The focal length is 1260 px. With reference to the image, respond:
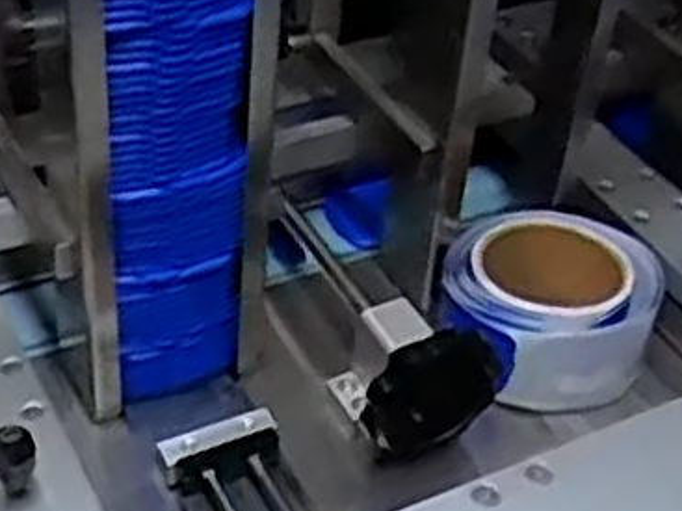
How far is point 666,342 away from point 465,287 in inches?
5.51

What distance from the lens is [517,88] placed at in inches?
29.75

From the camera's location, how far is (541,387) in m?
0.670

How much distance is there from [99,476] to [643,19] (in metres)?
0.428

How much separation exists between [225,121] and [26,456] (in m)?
0.170

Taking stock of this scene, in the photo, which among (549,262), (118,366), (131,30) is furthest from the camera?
(549,262)

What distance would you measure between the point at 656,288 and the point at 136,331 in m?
0.286

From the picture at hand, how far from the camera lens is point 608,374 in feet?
2.239

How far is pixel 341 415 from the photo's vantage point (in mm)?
658

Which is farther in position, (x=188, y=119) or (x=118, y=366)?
(x=118, y=366)

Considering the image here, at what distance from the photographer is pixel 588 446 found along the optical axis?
597mm

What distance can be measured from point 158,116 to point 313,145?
7.66 inches

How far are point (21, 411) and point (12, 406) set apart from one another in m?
0.011

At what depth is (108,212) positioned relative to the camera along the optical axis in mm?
568

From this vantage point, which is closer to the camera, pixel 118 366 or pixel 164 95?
pixel 164 95

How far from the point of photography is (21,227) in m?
0.632

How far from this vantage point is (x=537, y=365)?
66.0cm

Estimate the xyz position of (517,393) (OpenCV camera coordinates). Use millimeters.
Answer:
(93, 72, 669)

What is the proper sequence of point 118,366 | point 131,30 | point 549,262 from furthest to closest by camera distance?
1. point 549,262
2. point 118,366
3. point 131,30

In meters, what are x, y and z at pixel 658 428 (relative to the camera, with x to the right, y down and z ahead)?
(0.152, 0.082, 0.607)

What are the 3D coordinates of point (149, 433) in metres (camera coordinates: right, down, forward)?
(-0.099, 0.092, 0.651)

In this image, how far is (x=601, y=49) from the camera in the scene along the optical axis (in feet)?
2.158
